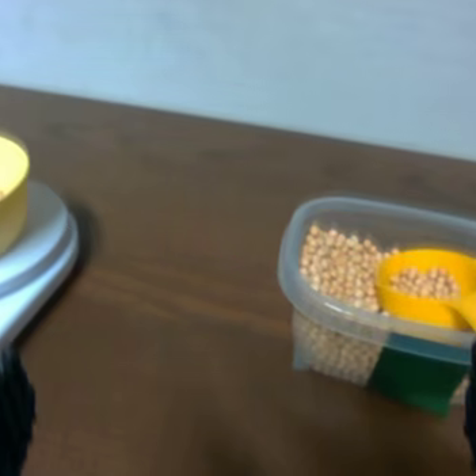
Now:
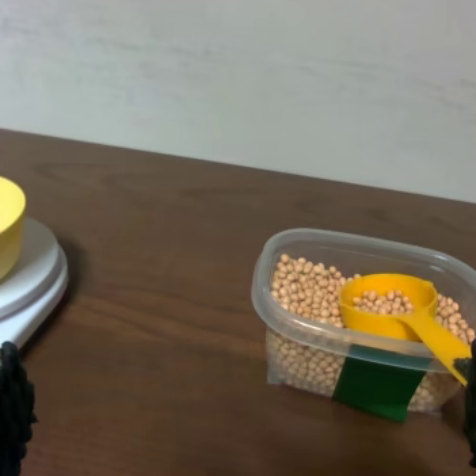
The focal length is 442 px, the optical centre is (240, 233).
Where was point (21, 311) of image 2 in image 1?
[27, 283]
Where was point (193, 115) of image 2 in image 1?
[214, 71]
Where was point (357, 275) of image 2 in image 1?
[395, 251]
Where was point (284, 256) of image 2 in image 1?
[313, 228]
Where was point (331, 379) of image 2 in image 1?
[365, 368]
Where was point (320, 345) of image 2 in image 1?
[354, 332]
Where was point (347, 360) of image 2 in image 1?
[385, 350]
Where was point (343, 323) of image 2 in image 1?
[380, 305]
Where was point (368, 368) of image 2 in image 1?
[407, 359]
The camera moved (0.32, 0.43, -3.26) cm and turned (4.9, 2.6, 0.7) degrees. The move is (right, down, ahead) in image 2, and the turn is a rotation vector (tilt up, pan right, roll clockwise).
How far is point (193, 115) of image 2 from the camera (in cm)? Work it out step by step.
In image 1: (214, 71)
Lens distortion: small
Without the rotation = (214, 71) rotated by (-4.9, -2.6, -0.7) degrees = (193, 113)
Shift in y = 113 - 115 = -2 px, too small to triangulate
Estimated depth ≈ 59.7 cm
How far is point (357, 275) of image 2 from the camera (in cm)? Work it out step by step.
In image 1: (395, 251)
Lens distortion: small
Without the rotation = (395, 251) rotated by (-4.9, -2.6, -0.7) degrees = (374, 287)
Shift in x = 374 - 357 = 17 px
Pixels from centre = 374 - 240 = 134 px
Depth = (focal length * move right - pixels from centre * move ahead) / shift = (442 * 0.32 - 134 * (-3.26)) / 17 = (141.44 - (-436.84)) / 17 = 578.28 / 17 = 34.0 cm
